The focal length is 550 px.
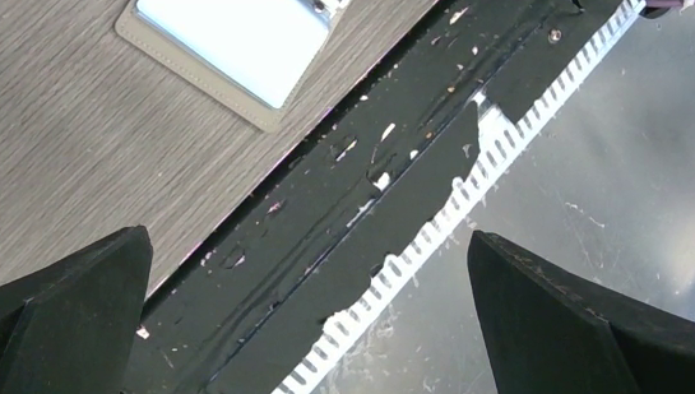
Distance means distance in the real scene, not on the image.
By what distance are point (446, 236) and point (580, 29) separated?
0.19 metres

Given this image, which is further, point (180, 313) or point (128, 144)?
point (180, 313)

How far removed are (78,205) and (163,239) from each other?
5.0 cm

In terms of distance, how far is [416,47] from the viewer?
0.36 metres

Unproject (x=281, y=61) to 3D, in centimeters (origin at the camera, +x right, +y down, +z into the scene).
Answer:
(-3.8, -7.7, 31.1)

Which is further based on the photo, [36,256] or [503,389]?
[36,256]

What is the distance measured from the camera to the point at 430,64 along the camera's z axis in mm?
374

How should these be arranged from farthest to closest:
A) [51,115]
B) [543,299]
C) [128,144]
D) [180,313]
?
1. [180,313]
2. [128,144]
3. [51,115]
4. [543,299]

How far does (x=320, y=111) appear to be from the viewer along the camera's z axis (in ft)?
1.12

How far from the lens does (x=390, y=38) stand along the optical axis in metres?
0.35

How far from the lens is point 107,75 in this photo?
0.28 meters

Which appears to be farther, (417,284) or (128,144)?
(417,284)

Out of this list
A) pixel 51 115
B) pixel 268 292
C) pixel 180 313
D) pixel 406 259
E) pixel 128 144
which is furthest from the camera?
pixel 406 259

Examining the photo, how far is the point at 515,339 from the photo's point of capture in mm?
116

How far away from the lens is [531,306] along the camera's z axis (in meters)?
0.11

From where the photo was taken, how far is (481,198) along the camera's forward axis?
0.42 metres

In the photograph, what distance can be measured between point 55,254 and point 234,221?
3.92 inches

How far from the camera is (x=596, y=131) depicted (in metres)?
0.47

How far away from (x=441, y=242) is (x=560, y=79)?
6.31 inches

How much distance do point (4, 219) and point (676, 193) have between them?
558 millimetres

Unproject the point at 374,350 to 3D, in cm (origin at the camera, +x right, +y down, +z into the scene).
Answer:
(1.9, 10.9, 40.2)

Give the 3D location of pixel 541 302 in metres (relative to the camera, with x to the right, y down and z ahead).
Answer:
(0.035, 0.019, 0.103)

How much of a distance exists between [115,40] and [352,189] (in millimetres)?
171
